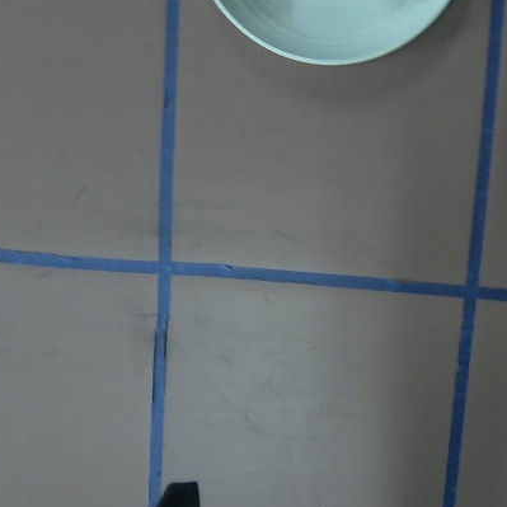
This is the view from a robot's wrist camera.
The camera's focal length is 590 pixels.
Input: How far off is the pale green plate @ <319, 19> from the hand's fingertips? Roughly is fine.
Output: About 37 cm.
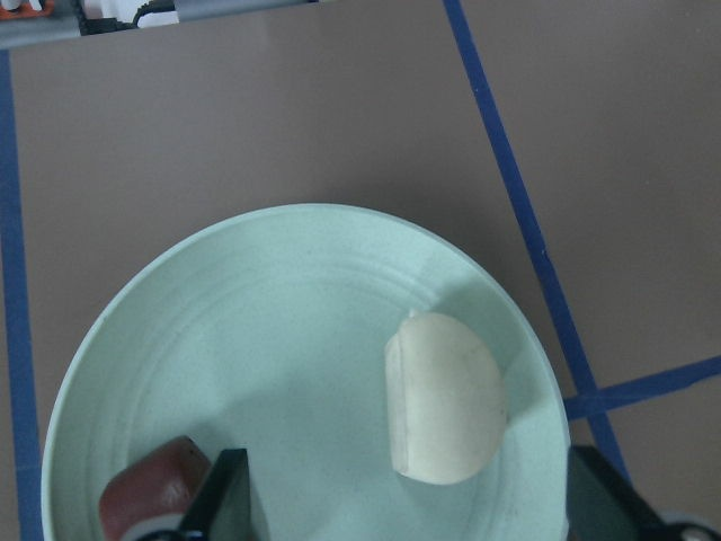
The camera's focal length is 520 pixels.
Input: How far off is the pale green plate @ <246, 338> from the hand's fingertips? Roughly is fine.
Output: About 10 cm.
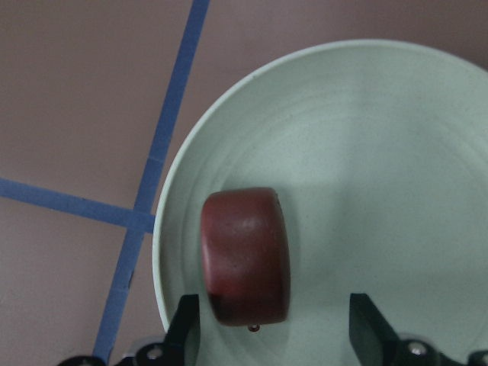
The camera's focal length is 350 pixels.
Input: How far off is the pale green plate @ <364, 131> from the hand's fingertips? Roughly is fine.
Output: About 10 cm.
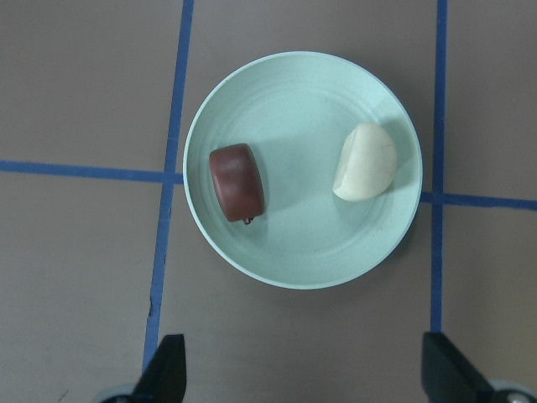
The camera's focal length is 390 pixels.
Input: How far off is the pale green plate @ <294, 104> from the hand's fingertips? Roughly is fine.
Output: About 24 cm.
